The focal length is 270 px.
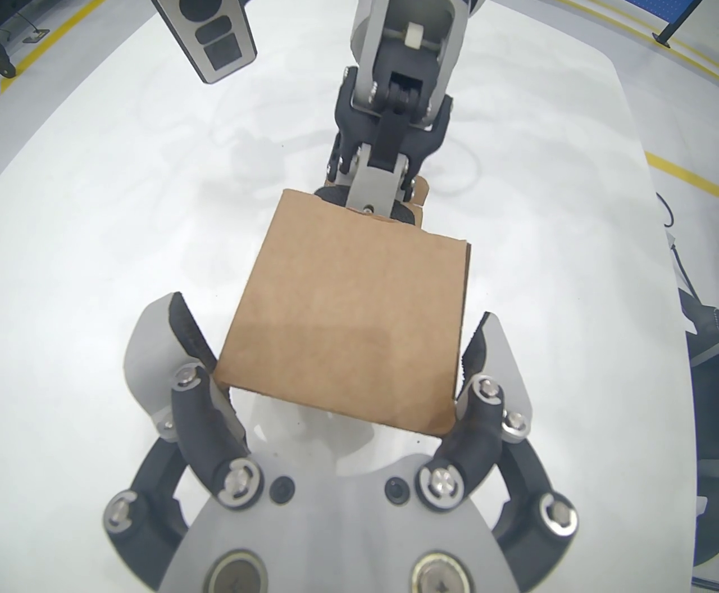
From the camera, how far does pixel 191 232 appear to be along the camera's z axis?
0.186 meters

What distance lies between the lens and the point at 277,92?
9.49 inches

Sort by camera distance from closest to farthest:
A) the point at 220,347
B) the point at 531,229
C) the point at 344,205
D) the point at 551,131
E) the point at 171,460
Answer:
the point at 171,460, the point at 344,205, the point at 220,347, the point at 531,229, the point at 551,131

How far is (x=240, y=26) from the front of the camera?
0.122 m

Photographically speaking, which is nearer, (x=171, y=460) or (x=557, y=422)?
(x=171, y=460)

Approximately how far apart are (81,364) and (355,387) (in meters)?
0.171

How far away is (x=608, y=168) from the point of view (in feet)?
0.889

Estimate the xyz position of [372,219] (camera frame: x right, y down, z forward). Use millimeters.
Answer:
(12, -33, 109)

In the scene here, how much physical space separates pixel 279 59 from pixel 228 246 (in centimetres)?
21.6

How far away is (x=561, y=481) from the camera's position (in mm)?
161

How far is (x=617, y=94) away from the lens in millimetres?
330

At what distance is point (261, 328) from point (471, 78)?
0.369m

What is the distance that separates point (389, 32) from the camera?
0.099 meters

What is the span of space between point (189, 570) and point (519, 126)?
0.390 m

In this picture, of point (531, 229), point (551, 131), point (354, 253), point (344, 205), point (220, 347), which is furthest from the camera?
point (551, 131)

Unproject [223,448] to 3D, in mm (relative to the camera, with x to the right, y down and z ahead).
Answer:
(-30, 37, 66)

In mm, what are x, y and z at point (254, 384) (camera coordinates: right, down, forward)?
(-27, 25, 82)

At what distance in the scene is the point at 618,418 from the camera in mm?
180

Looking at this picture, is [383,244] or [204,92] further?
[204,92]

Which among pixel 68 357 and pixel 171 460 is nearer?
pixel 171 460

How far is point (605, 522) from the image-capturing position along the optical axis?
154 millimetres

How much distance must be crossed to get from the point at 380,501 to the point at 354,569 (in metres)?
0.012

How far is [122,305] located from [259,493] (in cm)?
16.8
